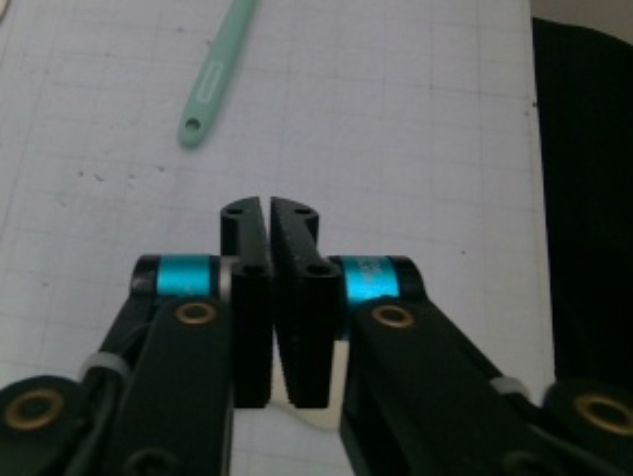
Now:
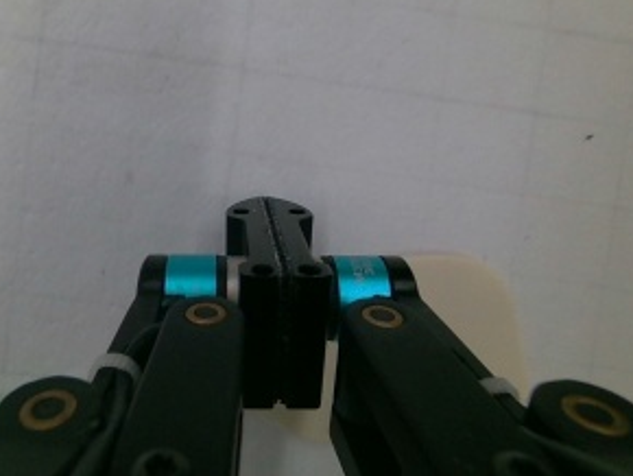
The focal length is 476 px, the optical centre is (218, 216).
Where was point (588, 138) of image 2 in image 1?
[462, 255]
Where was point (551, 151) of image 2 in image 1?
[441, 262]
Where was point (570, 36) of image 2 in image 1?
[442, 203]
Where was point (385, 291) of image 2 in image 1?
on the gripper
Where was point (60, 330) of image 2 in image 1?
hidden
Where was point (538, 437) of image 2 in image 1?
on the gripper
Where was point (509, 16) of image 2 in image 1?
[409, 194]
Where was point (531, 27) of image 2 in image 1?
[421, 199]
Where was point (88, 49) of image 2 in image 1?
[195, 212]
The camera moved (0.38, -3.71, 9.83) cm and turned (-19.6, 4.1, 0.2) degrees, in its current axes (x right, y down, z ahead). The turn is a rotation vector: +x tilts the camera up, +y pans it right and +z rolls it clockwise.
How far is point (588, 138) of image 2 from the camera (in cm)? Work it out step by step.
Same point in image 1: (462, 255)
Lens distortion: small
With the camera's turn undone = (462, 255) rotated by (19.6, -4.1, -0.2) degrees = (427, 90)
Parallax in x = 427 − 588 = -161 px
Pixels from centre = 427 − 218 = 209 px
Depth = (focal length × move right − pixels from centre × move ahead) ÷ parallax = (476 × 0.38 − 209 × 9.83) ÷ (-161) = (180.88 − 2054.47) ÷ (-161) = -1873.59 ÷ (-161) = 11.6 cm
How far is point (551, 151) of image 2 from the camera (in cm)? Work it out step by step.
Same point in image 1: (441, 262)
Lens distortion: small
With the camera's turn undone = (441, 262) rotated by (19.6, -4.1, -0.2) degrees = (406, 97)
Parallax in x = 406 − 551 = -145 px
Pixels from centre = 406 − 218 = 188 px
Depth = (focal length × move right − pixels from centre × move ahead) ÷ parallax = (476 × 0.38 − 188 × 9.83) ÷ (-145) = (180.88 − 1848.04) ÷ (-145) = -1667.16 ÷ (-145) = 11.5 cm
